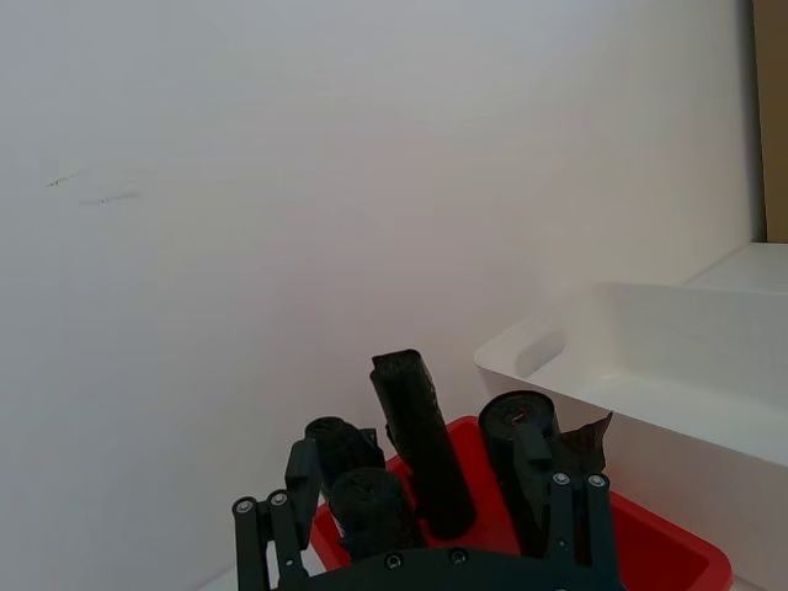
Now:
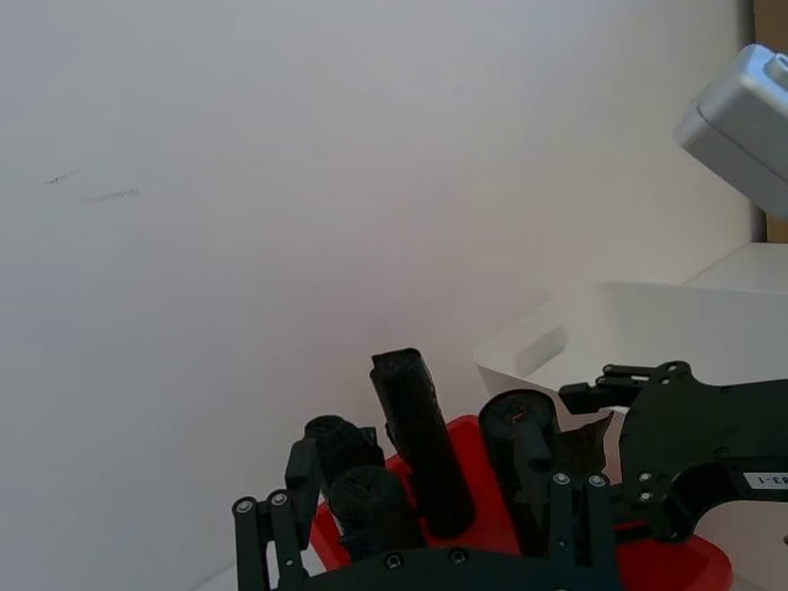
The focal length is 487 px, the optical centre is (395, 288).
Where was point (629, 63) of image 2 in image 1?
[628, 64]
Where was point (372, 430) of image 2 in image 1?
[372, 431]
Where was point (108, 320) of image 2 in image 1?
[109, 323]
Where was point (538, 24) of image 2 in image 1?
[537, 25]
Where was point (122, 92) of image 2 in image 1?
[122, 96]
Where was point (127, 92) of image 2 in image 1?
[127, 96]
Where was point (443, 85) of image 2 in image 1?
[443, 87]
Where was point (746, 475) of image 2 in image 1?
moved
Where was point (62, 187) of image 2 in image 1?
[63, 191]
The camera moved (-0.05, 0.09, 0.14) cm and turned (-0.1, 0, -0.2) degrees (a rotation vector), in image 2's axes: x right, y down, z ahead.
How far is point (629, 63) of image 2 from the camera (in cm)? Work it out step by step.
Match in image 1: (628, 64)
Lens distortion: small
Without the rotation = (628, 64) rotated by (0.1, 0, 0.2) degrees = (629, 64)
Shift in y = 64 − 63 = 1 px, too small to triangulate
Depth by eye ≈ 62.1 cm
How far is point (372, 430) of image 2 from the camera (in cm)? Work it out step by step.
Match in image 1: (372, 431)
Lens distortion: small
Without the rotation = (372, 431) rotated by (0.1, 0, 0.2) degrees = (372, 430)
Shift in x = 372 − 372 = 0 px, too small to triangulate
Depth by eye ≈ 35.1 cm
